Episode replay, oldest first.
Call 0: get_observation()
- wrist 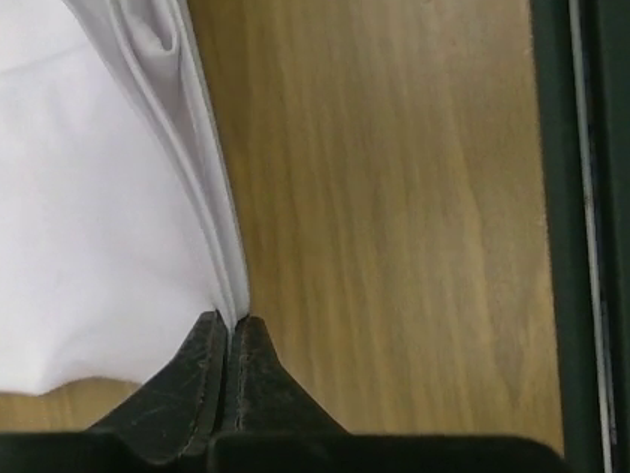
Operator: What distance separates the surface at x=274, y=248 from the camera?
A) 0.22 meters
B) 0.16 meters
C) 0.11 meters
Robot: A) 0.22 meters
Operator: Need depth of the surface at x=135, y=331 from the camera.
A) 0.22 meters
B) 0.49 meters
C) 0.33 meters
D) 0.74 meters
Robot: A) 0.22 meters
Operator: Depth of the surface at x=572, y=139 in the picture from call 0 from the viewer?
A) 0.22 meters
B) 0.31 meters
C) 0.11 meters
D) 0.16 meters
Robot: A) 0.22 meters
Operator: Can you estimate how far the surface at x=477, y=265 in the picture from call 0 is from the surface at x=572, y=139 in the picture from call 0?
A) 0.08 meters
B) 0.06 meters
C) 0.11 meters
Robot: B) 0.06 meters
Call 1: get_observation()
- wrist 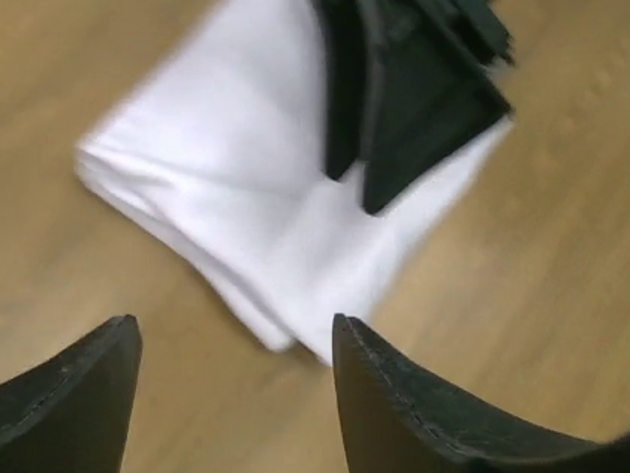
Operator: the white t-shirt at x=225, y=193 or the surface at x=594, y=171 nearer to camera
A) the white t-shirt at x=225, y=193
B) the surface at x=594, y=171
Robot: A) the white t-shirt at x=225, y=193
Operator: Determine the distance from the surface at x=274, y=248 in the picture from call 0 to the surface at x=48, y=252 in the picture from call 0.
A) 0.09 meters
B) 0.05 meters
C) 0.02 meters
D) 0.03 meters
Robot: A) 0.09 meters
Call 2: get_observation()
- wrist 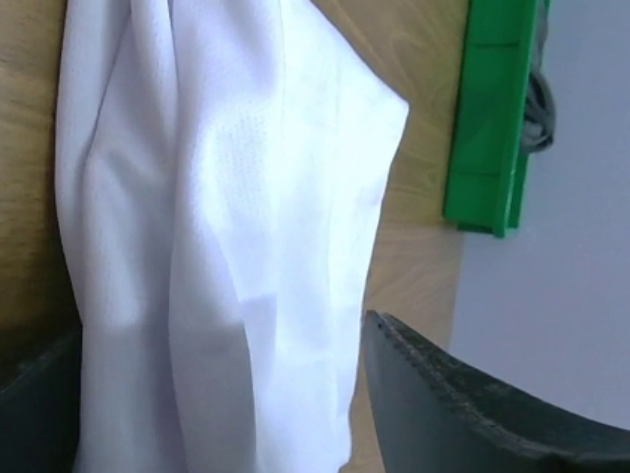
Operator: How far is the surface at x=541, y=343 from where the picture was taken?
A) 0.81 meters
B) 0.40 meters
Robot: A) 0.81 meters
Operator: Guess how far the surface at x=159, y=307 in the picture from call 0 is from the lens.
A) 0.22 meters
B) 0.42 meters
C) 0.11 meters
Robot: A) 0.22 meters
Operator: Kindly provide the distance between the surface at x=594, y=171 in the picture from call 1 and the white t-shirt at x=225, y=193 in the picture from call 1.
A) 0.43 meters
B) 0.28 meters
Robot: B) 0.28 meters
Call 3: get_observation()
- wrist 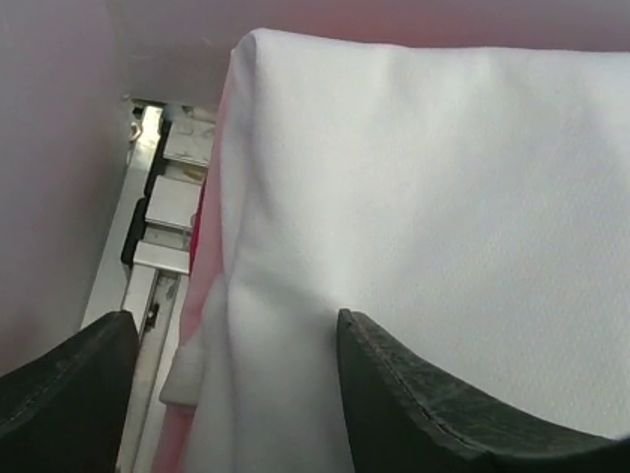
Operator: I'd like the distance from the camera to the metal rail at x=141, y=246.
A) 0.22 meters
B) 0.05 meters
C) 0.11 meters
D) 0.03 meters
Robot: A) 0.22 meters
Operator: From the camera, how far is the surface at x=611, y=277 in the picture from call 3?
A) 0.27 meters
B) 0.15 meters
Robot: B) 0.15 meters
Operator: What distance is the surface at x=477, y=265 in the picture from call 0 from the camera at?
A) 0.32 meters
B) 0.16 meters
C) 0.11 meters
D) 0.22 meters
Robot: D) 0.22 meters
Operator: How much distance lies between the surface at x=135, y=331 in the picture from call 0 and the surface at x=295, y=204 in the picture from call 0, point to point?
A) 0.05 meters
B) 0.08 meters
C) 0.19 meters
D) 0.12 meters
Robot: B) 0.08 meters
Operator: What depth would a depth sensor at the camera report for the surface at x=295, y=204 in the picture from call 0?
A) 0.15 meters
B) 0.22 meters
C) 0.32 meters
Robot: B) 0.22 meters
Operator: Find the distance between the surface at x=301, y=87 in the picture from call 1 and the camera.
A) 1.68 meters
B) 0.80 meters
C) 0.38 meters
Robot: C) 0.38 meters
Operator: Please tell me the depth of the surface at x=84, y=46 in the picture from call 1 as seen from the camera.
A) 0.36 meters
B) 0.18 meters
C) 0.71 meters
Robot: A) 0.36 meters
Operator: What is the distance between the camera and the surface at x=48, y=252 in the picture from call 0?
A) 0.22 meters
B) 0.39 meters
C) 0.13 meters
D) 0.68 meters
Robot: A) 0.22 meters
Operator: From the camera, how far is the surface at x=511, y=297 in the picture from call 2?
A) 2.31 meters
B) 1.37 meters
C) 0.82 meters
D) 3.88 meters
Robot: C) 0.82 meters
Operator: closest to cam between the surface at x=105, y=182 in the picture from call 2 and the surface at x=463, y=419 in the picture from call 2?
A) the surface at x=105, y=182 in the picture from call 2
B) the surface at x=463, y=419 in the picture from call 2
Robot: B) the surface at x=463, y=419 in the picture from call 2
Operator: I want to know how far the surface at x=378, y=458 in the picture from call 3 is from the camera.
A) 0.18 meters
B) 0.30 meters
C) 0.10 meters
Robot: C) 0.10 meters
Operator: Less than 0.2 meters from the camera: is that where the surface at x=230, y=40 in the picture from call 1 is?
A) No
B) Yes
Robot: A) No
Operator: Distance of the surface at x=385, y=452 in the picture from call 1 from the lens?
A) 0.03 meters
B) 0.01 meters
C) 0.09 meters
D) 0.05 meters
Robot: C) 0.09 meters
